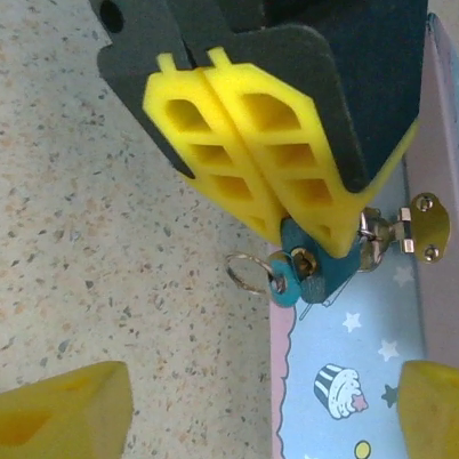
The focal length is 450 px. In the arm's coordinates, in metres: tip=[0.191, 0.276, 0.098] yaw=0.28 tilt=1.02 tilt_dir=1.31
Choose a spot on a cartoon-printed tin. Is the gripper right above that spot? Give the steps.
Cartoon-printed tin: at (320, 441)
Spot straight below the gripper: (103, 384)
Gap right in the picture ≈ 0.059 m
Gap up in the picture ≈ -0.019 m
Picture right, in the arm's axes = (cos(yaw), sin(yaw)) = (cos(0.28), sin(0.28)) = (0.961, 0.276)
Picture up, in the arm's axes = (-sin(yaw), cos(yaw)) = (-0.276, 0.961)
Move = gap right × picture right + gap up × picture up = 0.059 × (0.961, 0.276) + (-0.019) × (-0.276, 0.961) = (0.062, -0.002) m
New position = tip + move = (0.191, 0.276) + (0.062, -0.002) = (0.253, 0.274) m
Length of the move = √(0.062² + (-0.002)²) = 0.062 m
Lined up (within 0.02 m)? 0.062 ≥ 0.02, so no
